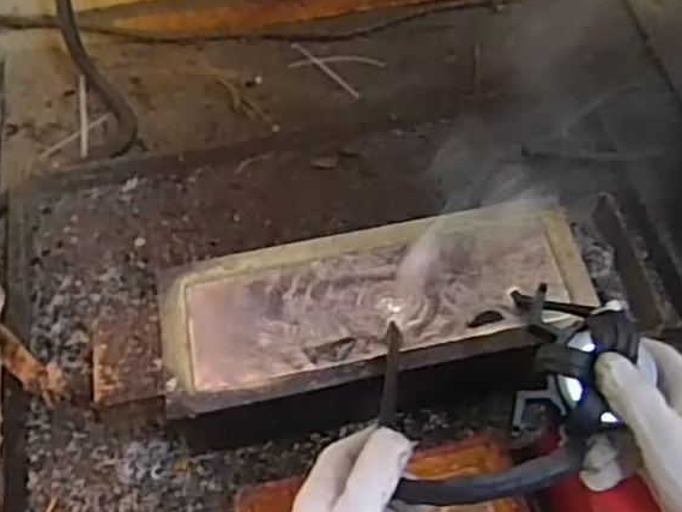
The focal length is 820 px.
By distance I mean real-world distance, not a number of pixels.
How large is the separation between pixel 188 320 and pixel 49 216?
0.903 ft

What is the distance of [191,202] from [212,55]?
243 mm

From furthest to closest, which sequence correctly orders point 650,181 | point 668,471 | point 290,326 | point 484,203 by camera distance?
1. point 650,181
2. point 484,203
3. point 290,326
4. point 668,471

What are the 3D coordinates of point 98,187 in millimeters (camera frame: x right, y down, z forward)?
(-245, -67, 885)

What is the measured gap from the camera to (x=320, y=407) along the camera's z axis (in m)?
0.69

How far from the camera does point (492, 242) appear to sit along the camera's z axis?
0.69m

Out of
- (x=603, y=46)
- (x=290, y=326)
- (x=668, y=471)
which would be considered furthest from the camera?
(x=603, y=46)

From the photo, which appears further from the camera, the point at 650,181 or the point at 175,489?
the point at 650,181

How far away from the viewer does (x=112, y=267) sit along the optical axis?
82.4 cm

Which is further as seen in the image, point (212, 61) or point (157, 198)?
point (212, 61)

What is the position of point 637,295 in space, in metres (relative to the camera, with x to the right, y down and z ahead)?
(0.246, 0.032, 0.662)

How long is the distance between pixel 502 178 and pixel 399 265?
5.40 inches

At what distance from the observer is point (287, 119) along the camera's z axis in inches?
36.96

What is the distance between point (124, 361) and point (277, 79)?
17.41 inches

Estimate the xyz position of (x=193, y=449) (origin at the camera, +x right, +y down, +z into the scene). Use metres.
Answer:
(-0.121, 0.160, 0.684)

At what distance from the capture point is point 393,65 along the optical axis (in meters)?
0.98

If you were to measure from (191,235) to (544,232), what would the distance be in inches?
13.92

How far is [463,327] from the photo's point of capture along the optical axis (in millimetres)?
640

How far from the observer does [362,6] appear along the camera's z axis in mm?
1042

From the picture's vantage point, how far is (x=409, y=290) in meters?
0.67

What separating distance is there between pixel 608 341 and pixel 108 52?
2.454 feet

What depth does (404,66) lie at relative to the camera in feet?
3.21

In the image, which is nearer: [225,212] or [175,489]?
[175,489]
